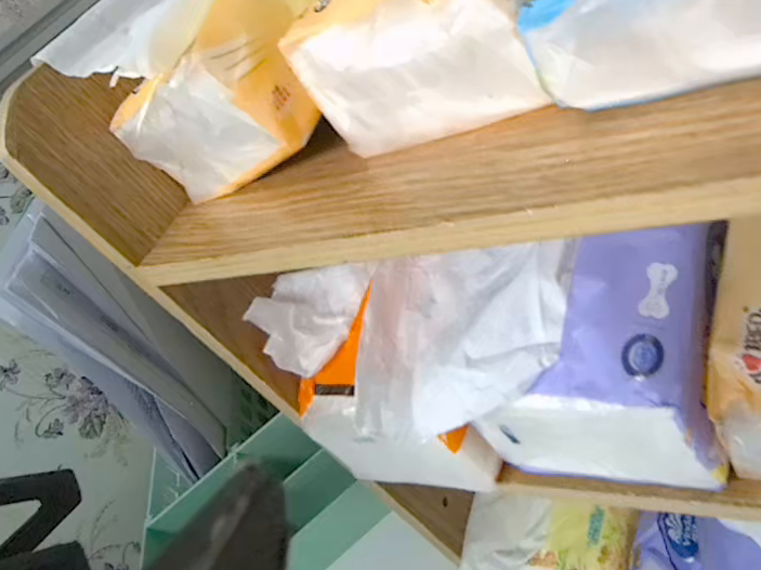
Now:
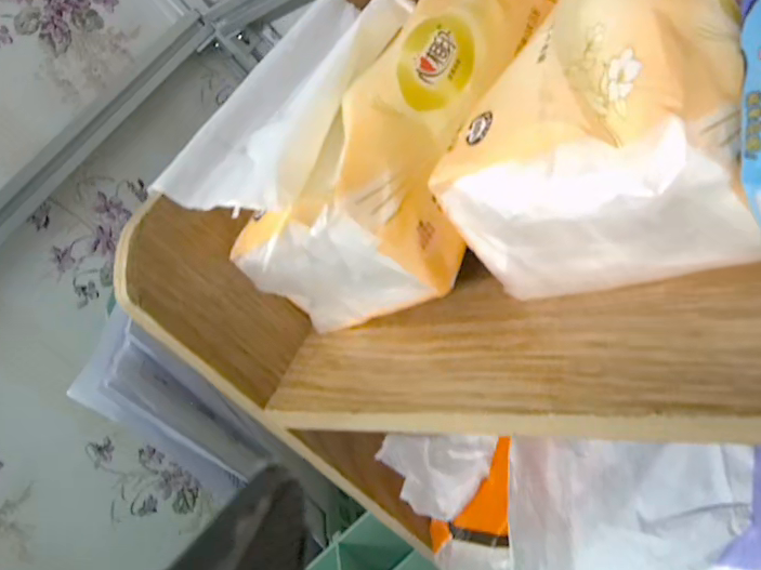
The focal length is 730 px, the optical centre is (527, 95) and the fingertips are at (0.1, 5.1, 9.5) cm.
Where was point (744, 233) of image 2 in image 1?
[526, 75]
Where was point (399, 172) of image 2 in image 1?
[256, 38]
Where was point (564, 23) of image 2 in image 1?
out of view
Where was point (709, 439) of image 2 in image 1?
[492, 250]
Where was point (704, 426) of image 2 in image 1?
[481, 228]
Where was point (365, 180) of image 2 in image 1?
[222, 41]
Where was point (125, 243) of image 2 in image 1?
[5, 104]
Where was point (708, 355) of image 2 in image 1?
[494, 176]
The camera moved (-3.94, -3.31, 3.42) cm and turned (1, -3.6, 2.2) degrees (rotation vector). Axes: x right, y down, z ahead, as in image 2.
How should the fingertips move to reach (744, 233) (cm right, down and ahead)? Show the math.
Match in image 1: (526, 75)
Lens distortion: small
With the camera's turn undone = (526, 75) rotated by (-1, 3.6, -2.2) degrees = (571, 87)
Parallax in x = 571 - 744 = -173 px
Pixels from centre = 571 - 527 = 44 px
Depth = (focal length · move right - pixels from centre · move ahead) / parallax = (730 · (-3.94) - 44 · 3.42) / (-173) = (-2876.2 - 150.48) / (-173) = -3026.68 / (-173) = 17.5 cm
Right of the camera ≈ 5.2 cm
Down from the camera ≈ 3.1 cm
From the fingertips = (right, down, depth) - fingertips = (5.2, 3.1, 17.5) - (0.1, 5.1, 9.5) = (5.1, -2.0, 8.0) cm
Would the fingertips close on that exact spot? no
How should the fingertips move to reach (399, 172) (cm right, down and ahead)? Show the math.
Match in image 1: (256, 38)
Lens distortion: small, but non-square pixels can throw off triangulation
Depth ≈ 23.6 cm
Right of the camera ≈ -4.1 cm
Down from the camera ≈ 2.3 cm
From the fingertips = (right, down, depth) - fingertips = (-4.1, 2.3, 23.6) - (0.1, 5.1, 9.5) = (-4.2, -2.8, 14.1) cm
Would the fingertips close on that exact spot? no
